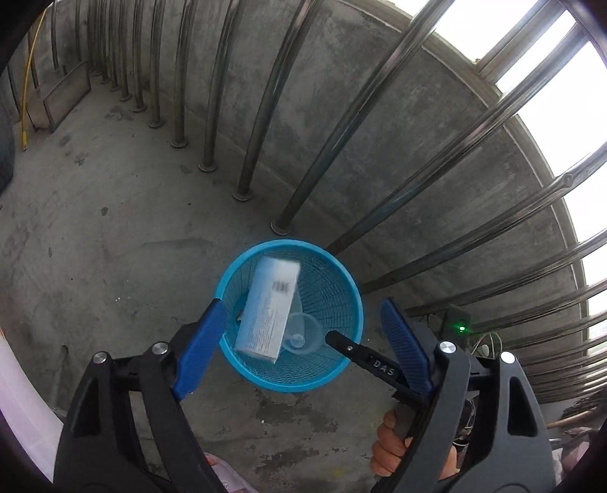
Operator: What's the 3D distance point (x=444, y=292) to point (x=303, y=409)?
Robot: 537 mm.
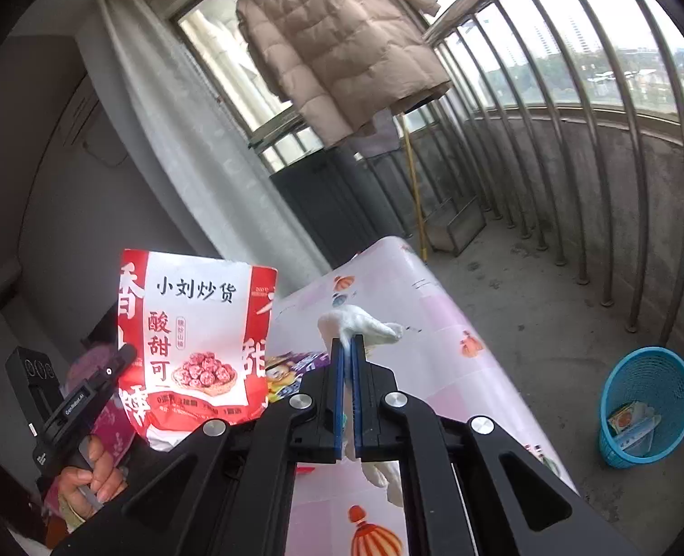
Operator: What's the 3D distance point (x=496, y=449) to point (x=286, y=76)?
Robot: 1047 mm.
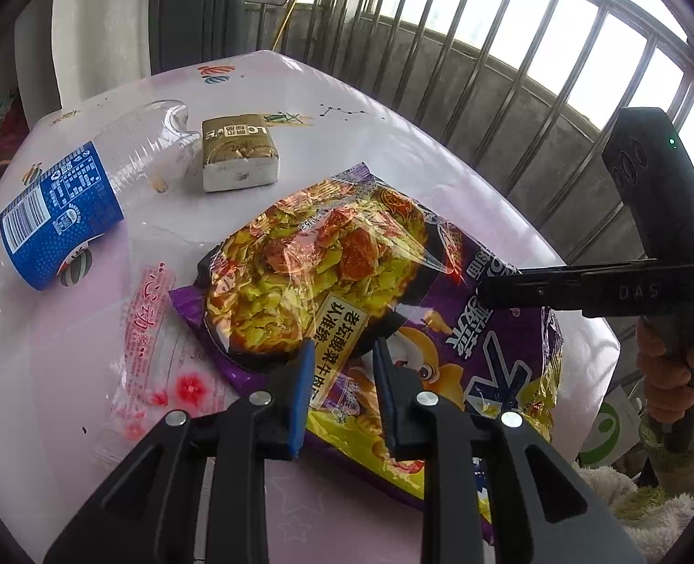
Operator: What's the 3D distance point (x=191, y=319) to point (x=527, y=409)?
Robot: 184 mm.
